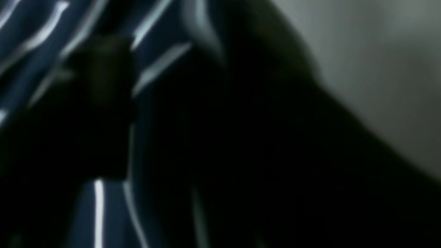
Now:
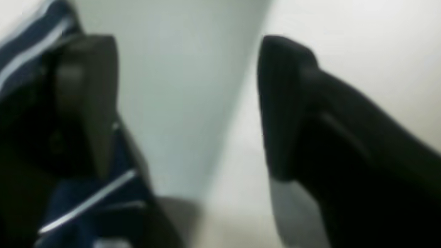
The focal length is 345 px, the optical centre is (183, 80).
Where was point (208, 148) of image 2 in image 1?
out of view
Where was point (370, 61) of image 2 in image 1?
out of view
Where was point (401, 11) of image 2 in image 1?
out of view
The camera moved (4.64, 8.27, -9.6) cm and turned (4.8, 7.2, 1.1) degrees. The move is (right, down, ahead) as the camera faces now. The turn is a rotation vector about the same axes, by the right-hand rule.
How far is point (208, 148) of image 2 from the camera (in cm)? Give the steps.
In image 1: out of view, so can't triangulate
Depth by eye ≈ 15.2 cm
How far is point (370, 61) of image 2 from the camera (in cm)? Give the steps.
In image 1: out of view, so can't triangulate
Depth by eye ≈ 13.3 cm
